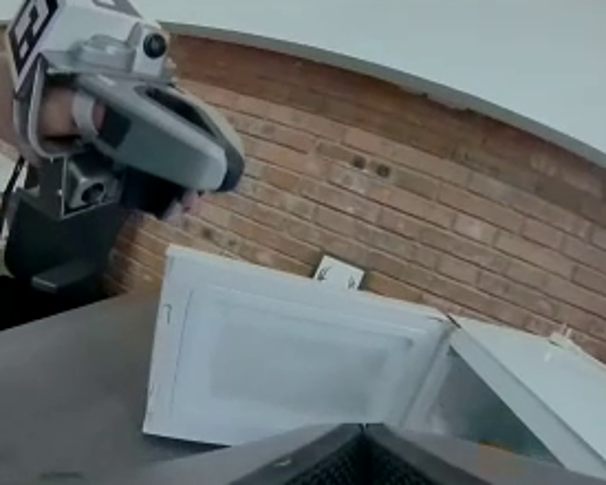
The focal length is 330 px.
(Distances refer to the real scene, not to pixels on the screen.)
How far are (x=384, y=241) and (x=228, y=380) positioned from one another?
2.016 ft

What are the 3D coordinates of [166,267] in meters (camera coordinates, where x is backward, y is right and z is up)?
(-0.342, -0.141, -0.025)

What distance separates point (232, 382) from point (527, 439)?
510mm

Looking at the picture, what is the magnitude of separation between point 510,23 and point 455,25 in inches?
5.11

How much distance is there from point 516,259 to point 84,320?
996mm

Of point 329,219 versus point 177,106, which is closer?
point 177,106

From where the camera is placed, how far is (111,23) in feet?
0.601

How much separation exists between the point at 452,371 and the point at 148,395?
1.335 ft

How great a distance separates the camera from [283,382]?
0.395 m

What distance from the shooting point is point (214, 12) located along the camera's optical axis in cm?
84.2

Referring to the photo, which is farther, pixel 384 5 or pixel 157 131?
pixel 384 5

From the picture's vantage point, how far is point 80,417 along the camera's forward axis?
1.241 ft

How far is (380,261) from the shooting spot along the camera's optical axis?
89.3 cm

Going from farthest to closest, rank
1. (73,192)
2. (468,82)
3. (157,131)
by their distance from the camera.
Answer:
1. (468,82)
2. (73,192)
3. (157,131)

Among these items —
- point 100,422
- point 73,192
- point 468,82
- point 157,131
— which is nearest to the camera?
point 157,131

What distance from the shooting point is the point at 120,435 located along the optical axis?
37.5 cm

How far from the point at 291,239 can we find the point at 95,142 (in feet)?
2.623

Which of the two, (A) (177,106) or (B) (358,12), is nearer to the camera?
(A) (177,106)

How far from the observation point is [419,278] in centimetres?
86.0

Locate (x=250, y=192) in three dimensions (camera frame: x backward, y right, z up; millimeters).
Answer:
(-1001, -158, 147)

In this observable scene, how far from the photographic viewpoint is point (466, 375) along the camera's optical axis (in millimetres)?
434

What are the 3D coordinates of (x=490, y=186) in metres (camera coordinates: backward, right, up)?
(-0.773, 0.483, 0.154)

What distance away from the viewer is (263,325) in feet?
1.226
